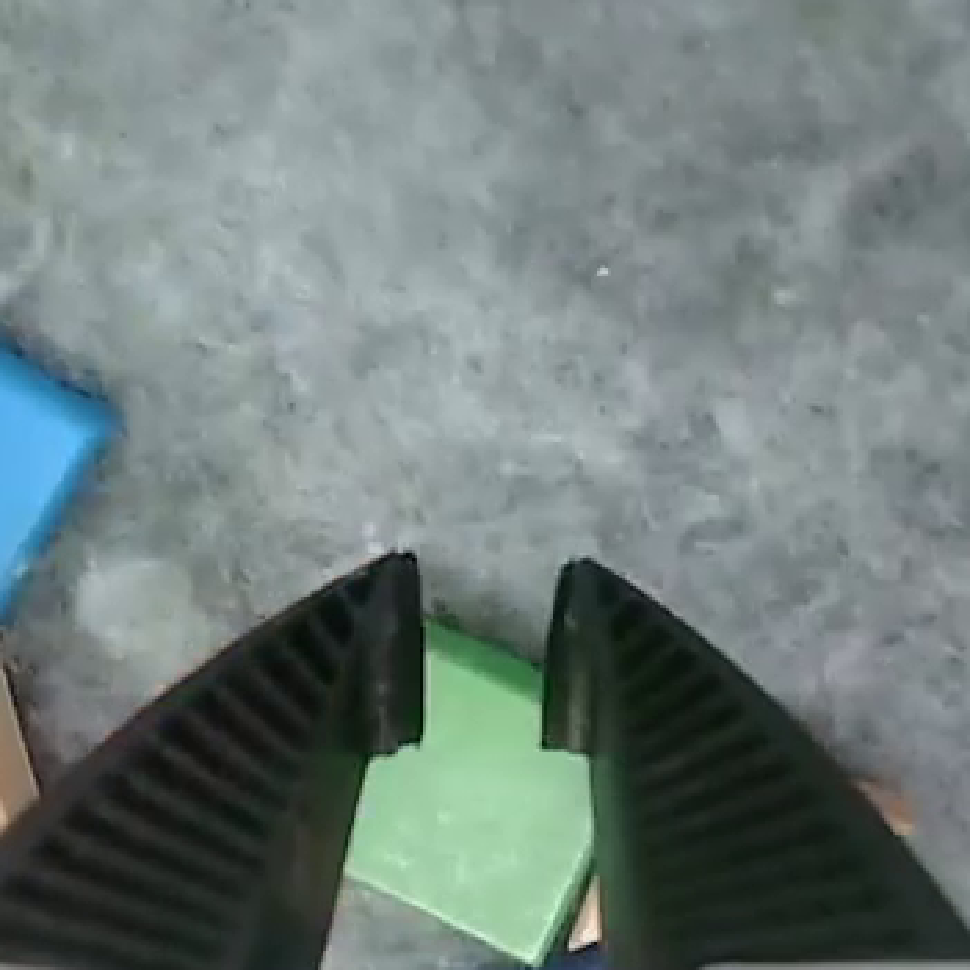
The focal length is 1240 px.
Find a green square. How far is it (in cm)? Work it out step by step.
Position in the image: (471, 827)
Edge pixels: (439, 919), (538, 670)
Span in pixels = sqrt((538 - 439)**2 + (919 - 670)**2) = 268 px
Actual span ~ 3.7 cm
Depth = focal length * actual span / span in pixels = 1240 * 3.7 / 268 = 17.1 cm
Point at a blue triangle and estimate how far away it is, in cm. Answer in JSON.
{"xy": [4, 440], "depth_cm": 16.6}
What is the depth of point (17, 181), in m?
0.17
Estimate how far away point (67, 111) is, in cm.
16.3
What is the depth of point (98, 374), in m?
0.17
